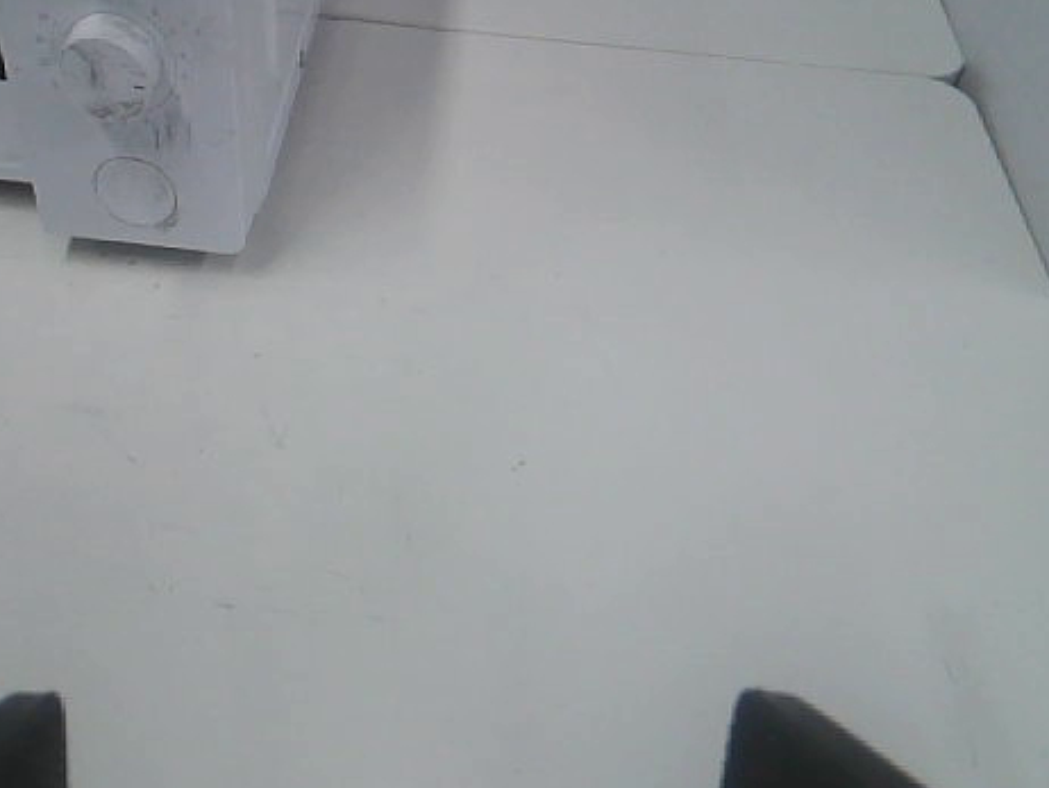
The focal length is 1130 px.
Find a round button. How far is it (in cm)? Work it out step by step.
Pixel: (135, 191)
Edges: (96, 191), (173, 191)
Size in pixels = 173 - 96 = 77 px
True size ≈ 3.4 cm
Distance = focal length * true size / size in pixels = 1130 * 3.4 / 77 = 49.9 cm
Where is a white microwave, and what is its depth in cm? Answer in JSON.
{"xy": [135, 96], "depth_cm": 44.0}
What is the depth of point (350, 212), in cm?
56.7
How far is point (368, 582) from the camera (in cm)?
42.5
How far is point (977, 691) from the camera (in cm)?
41.0
